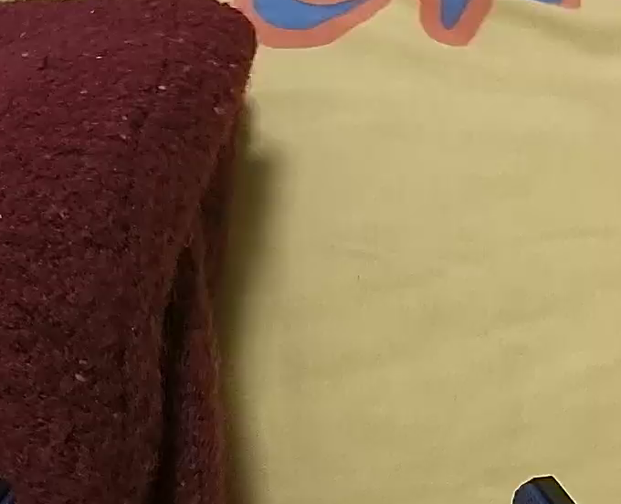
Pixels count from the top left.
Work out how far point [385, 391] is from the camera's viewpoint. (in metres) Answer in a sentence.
The range from the camera to point [385, 391] is 0.15 metres.
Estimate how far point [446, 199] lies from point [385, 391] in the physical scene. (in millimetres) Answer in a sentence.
The actual distance between point [385, 391] and point [446, 199] is close to 68 millimetres.
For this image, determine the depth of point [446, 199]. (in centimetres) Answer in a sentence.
Seen from the camera, point [446, 199] lies at a depth of 18 centimetres.
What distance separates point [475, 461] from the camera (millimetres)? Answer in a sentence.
Point [475, 461] has a depth from the camera of 137 millimetres.
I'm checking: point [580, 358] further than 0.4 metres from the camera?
No.
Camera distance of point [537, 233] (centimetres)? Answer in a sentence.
The z-distance from the camera to point [537, 233] is 17 centimetres.
